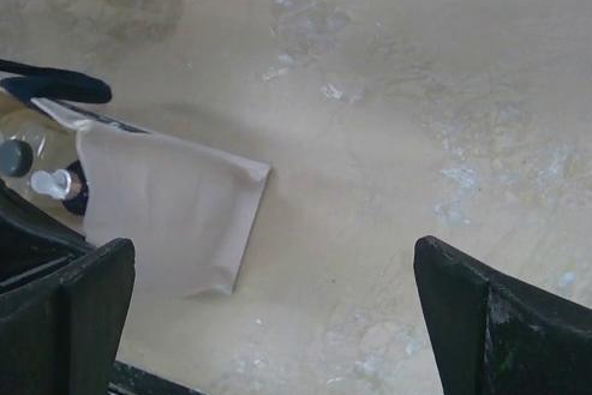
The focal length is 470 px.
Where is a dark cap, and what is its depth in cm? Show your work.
Location: (13, 155)
Edges: (10, 176), (19, 141)
Size in the image = √((19 - 10)² + (176 - 141)²) = 36 px
True size ≈ 3.3 cm
Depth = focal length × true size / size in the image = 470 × 3.3 / 36 = 43.1 cm
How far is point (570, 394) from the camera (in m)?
0.071
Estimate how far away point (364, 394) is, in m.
0.461
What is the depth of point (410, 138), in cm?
47.0
